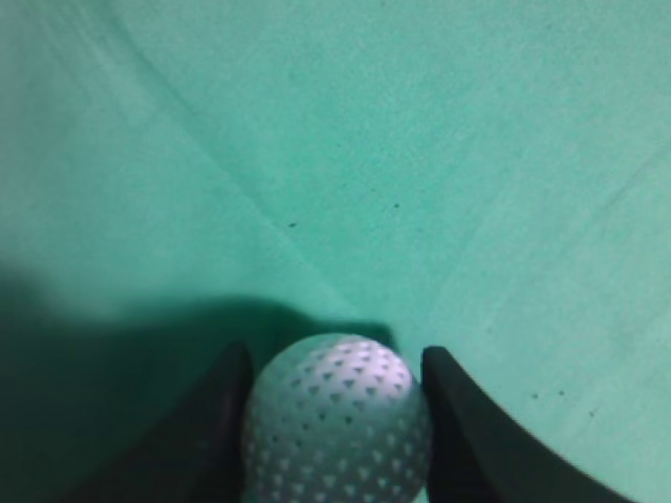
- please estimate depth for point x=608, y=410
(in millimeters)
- 141mm.
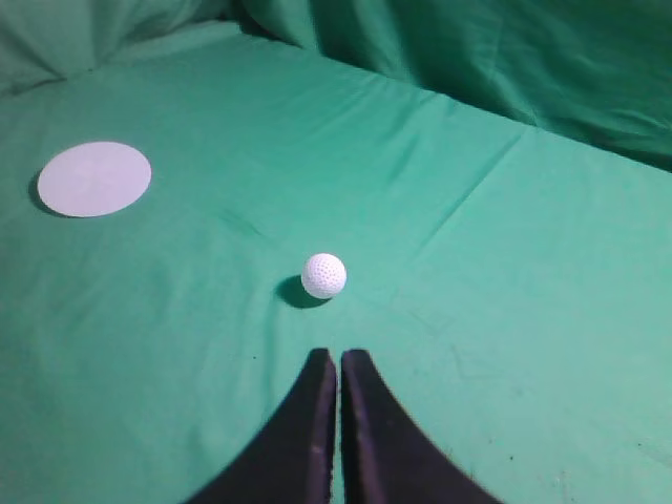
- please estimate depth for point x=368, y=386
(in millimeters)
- 96mm.
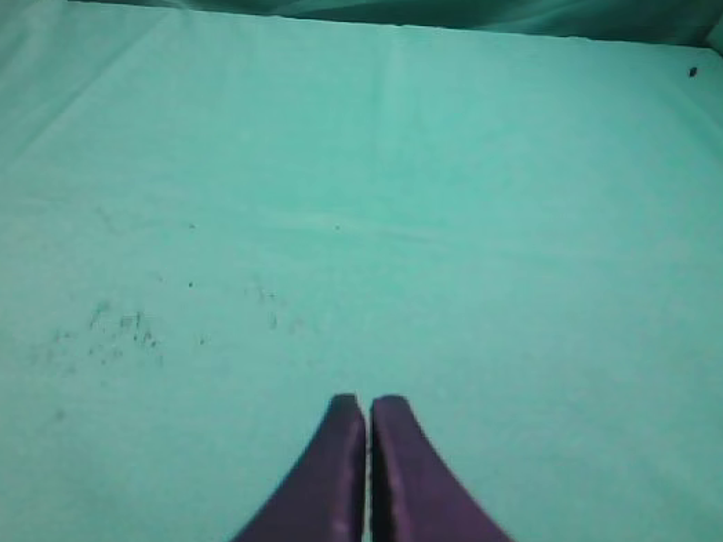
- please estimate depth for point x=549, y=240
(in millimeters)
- 392mm.
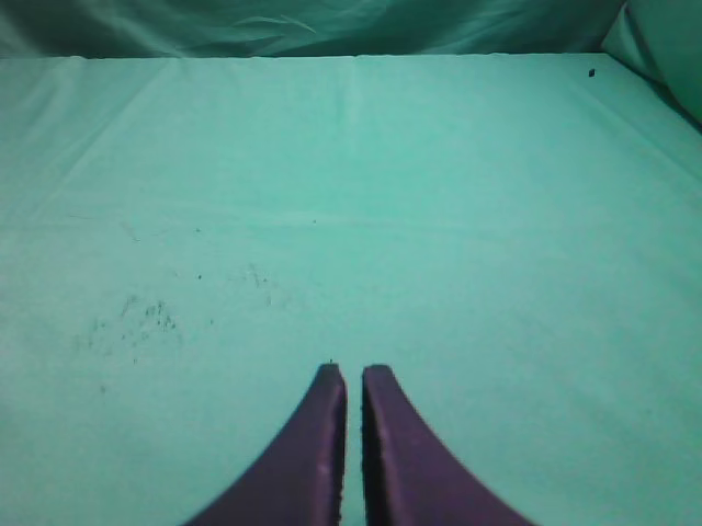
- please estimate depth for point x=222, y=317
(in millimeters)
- 323mm.
